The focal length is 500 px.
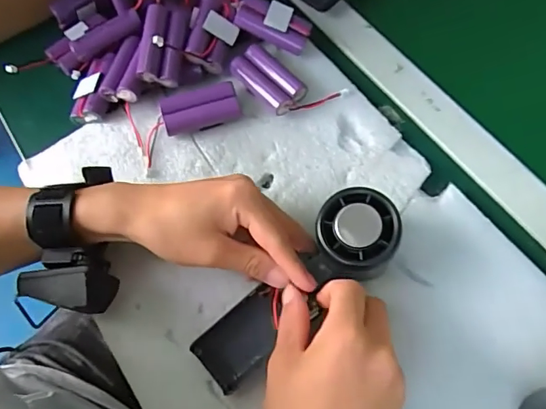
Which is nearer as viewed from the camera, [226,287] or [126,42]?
[226,287]

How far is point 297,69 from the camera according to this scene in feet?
1.465

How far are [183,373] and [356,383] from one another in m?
0.137

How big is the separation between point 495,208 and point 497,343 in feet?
0.357

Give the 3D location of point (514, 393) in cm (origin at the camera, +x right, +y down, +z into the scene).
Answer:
(15.5, 12.2, 32.1)

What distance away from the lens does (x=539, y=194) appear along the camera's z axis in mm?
398

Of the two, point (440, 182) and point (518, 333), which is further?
point (440, 182)

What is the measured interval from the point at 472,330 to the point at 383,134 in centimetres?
17.0

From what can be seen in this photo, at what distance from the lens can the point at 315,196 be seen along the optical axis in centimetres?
39.6

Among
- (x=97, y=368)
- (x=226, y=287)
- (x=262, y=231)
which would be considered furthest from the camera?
(x=97, y=368)

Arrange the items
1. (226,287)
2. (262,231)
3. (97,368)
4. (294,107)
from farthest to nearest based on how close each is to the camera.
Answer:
1. (97,368)
2. (294,107)
3. (226,287)
4. (262,231)

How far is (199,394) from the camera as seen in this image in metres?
0.335

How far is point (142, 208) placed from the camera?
12.93 inches

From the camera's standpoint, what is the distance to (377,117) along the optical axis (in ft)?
1.406

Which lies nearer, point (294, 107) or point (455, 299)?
point (455, 299)

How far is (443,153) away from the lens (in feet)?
1.364

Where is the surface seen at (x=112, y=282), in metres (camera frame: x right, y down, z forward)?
(-0.113, 0.055, 0.350)

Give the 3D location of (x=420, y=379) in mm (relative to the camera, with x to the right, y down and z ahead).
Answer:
(98, 117, 332)

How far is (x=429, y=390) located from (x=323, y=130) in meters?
0.217

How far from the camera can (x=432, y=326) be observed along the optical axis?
13.70 inches

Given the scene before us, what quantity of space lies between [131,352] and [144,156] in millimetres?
161

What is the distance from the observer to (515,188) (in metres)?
0.403

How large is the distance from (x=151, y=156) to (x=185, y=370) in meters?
0.179
